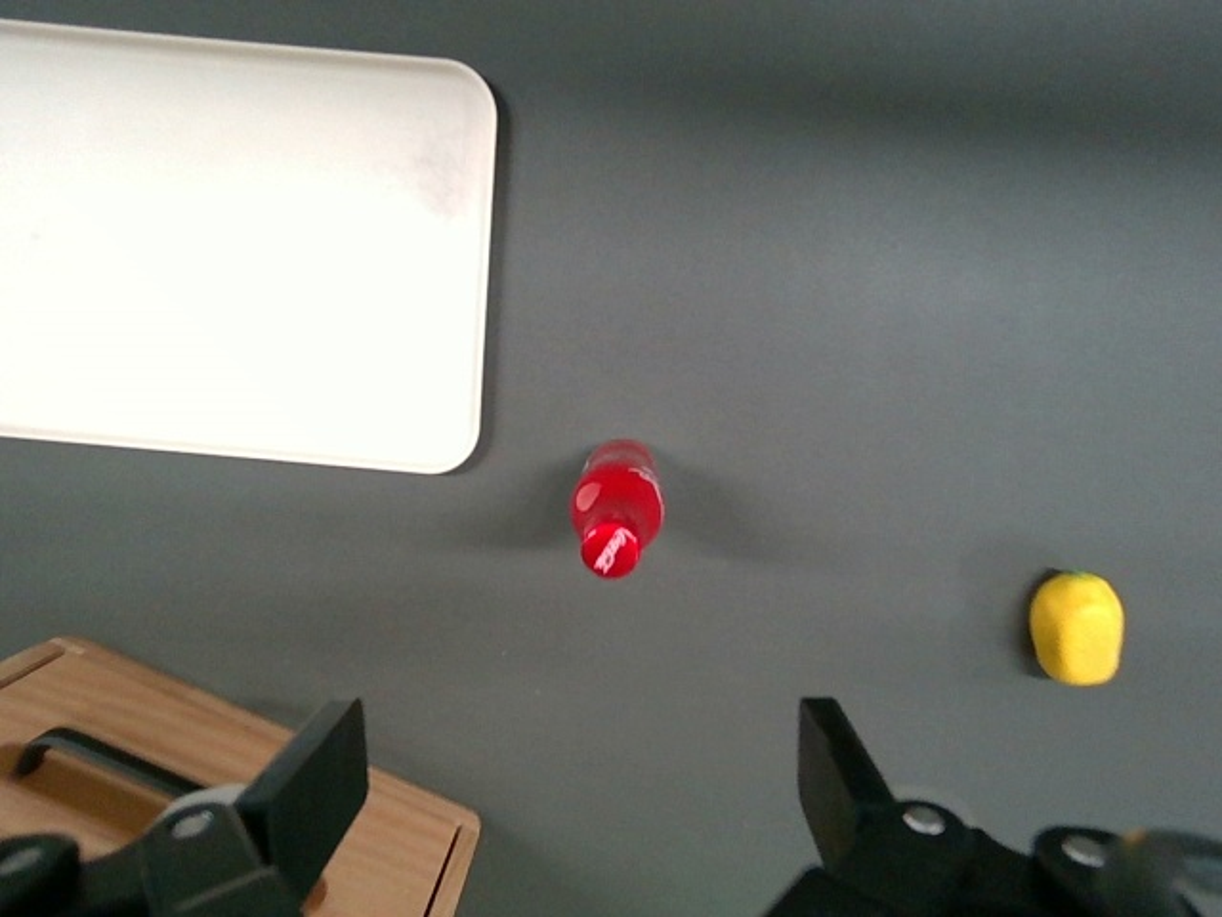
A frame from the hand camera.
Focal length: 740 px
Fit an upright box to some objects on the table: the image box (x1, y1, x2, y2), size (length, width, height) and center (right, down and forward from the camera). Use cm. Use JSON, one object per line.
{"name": "red bottle", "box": [571, 439, 664, 579], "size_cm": [4.5, 4.2, 18.2], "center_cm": [0.5, 1.5, 42.2]}
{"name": "yellow toy lemon", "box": [1029, 571, 1125, 686], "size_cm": [7.4, 5.0, 4.3], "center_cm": [31.9, 11.4, 50.3]}

